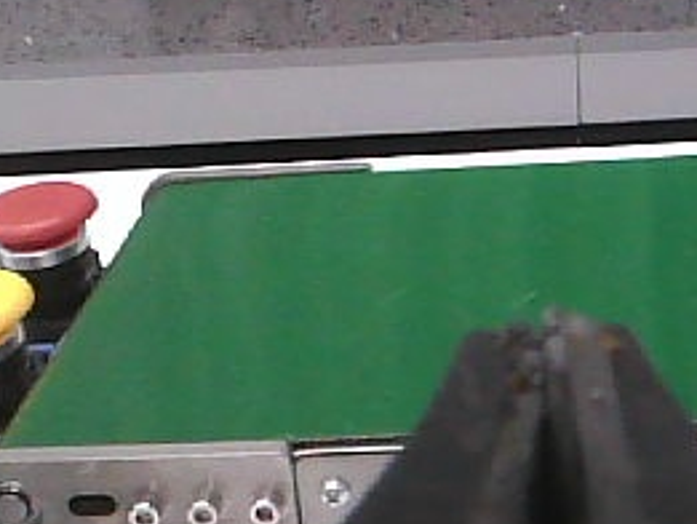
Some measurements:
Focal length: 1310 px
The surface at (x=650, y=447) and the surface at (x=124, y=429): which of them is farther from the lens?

Of the surface at (x=650, y=447) and the surface at (x=124, y=429), the more distant from the viewpoint is the surface at (x=124, y=429).

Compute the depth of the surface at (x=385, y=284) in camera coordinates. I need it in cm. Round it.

The surface at (x=385, y=284) is at a depth of 39 centimeters.

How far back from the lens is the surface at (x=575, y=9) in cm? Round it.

Relative to the camera, the surface at (x=575, y=9) sits at a depth of 58 centimeters.

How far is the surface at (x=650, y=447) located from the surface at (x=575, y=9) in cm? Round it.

The distance of the surface at (x=650, y=447) from the surface at (x=575, y=9) is about 51 centimeters.

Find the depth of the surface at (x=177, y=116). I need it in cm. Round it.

From the lens, the surface at (x=177, y=116) is about 64 centimeters away.

